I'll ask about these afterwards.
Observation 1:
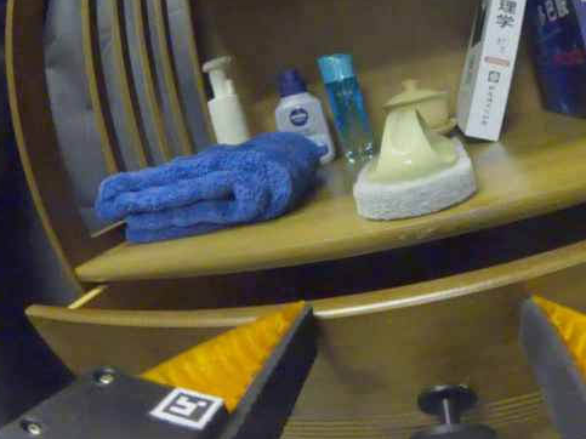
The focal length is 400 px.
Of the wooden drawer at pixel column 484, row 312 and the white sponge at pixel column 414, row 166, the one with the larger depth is the white sponge.
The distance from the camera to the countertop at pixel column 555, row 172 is 19.6 centimeters.
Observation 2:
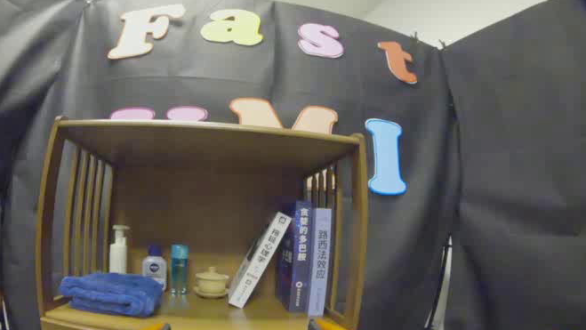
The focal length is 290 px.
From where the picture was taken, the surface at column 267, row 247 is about 58.2 centimeters away.
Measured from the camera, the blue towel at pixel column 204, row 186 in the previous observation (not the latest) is 28.7 centimeters away.
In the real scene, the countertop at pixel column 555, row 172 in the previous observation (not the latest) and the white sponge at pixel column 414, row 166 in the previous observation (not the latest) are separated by 8.9 centimeters, point to point.
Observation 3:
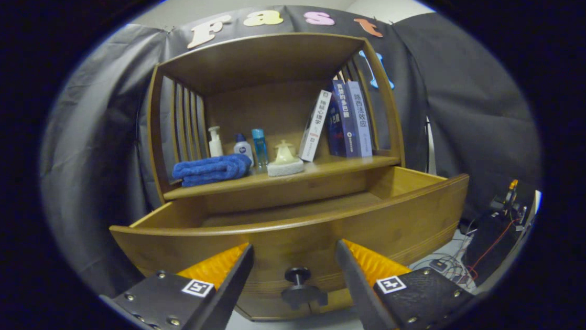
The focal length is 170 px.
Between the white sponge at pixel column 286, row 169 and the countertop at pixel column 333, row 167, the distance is 9.4 centimeters.
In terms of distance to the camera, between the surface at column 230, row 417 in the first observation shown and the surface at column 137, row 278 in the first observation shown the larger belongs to the surface at column 137, row 278 in the first observation shown.
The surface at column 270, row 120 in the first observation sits 56.0 centimeters from the camera.
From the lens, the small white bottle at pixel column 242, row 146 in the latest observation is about 56.9 centimeters away.
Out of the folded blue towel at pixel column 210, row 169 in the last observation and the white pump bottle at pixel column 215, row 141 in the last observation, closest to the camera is the folded blue towel.
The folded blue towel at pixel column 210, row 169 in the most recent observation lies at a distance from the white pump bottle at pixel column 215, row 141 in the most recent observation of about 24.6 centimeters.
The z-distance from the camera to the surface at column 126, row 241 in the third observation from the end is 36.5 centimeters.
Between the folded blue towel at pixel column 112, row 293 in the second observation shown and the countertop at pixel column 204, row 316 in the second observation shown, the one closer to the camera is the folded blue towel.
